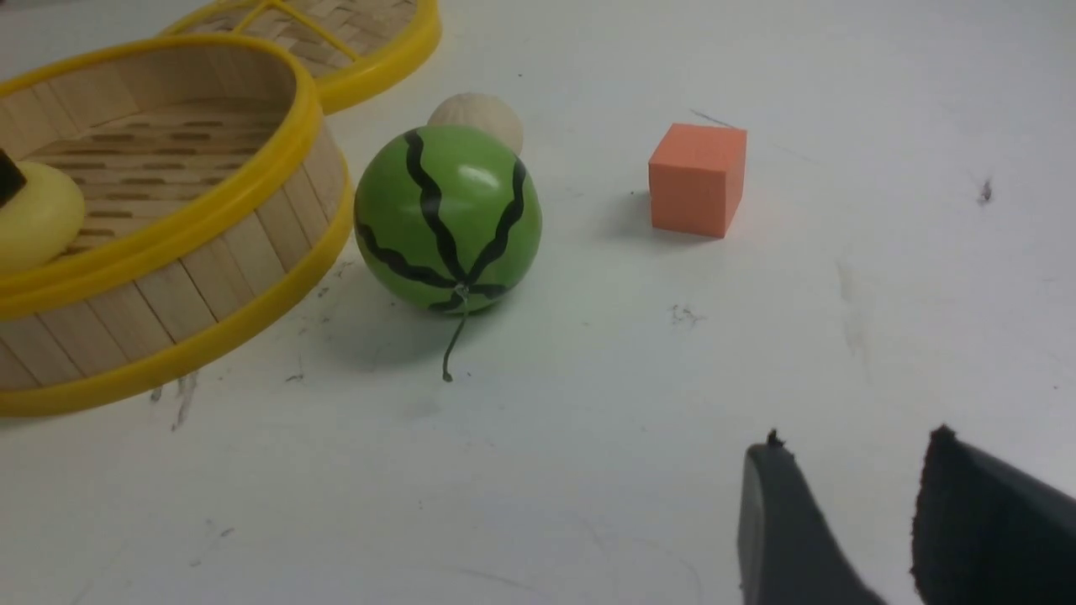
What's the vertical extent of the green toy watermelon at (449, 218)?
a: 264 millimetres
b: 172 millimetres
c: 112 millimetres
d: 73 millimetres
d: 73 millimetres
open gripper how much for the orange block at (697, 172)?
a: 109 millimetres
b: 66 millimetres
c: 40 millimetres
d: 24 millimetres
c: 40 millimetres
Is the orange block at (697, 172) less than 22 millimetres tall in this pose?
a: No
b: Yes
a: No
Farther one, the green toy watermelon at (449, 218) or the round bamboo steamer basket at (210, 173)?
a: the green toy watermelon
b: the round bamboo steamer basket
b: the round bamboo steamer basket
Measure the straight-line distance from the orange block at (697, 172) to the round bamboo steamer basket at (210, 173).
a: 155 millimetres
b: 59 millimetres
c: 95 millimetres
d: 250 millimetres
d: 250 millimetres
